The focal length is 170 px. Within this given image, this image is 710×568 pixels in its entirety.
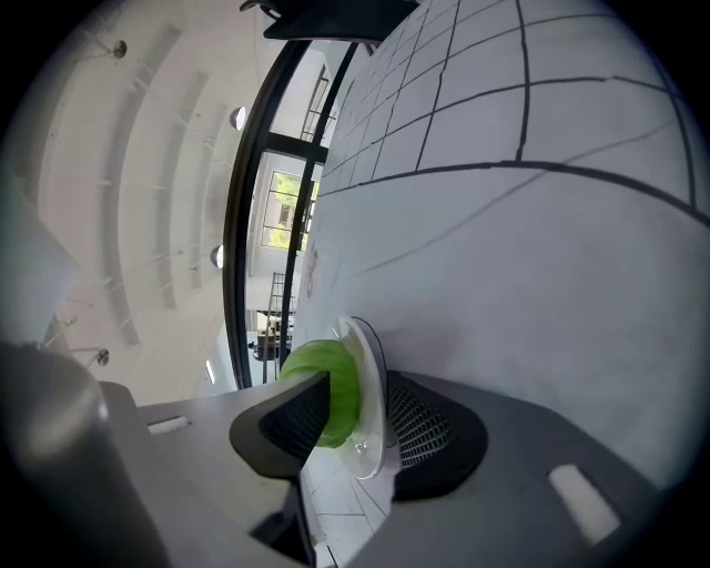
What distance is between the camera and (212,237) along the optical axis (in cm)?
405.8

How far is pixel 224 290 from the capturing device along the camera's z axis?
0.522 metres

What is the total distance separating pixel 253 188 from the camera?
0.450 meters

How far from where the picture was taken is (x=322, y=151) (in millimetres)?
482

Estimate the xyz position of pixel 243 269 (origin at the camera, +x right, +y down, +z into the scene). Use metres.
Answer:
(-0.406, -0.067, 0.536)

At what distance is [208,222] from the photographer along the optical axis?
12.144 ft

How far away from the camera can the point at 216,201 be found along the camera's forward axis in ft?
12.448

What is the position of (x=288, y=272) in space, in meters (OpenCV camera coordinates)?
(-0.257, -0.058, 0.613)

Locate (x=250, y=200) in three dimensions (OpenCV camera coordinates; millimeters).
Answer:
(-350, -288, 462)

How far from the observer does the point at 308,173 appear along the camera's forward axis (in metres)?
0.505

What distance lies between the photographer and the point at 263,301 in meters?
5.029

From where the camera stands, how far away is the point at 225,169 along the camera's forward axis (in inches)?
142.52
